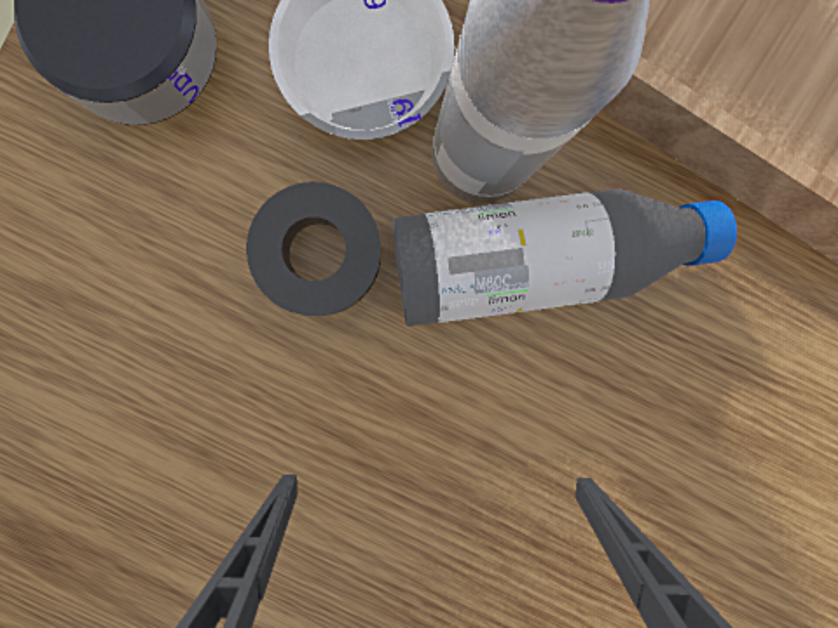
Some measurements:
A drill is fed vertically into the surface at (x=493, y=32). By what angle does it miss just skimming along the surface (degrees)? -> 25
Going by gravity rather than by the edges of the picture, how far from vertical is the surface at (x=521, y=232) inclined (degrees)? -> 71
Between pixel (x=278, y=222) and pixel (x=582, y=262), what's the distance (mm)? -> 144
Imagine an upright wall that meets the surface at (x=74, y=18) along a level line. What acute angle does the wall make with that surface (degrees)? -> 90
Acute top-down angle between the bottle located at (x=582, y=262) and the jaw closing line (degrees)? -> 8
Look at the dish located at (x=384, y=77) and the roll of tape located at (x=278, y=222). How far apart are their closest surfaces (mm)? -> 25
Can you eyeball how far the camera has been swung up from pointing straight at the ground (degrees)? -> 4
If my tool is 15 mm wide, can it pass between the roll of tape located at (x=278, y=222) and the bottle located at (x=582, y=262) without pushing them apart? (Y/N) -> N.
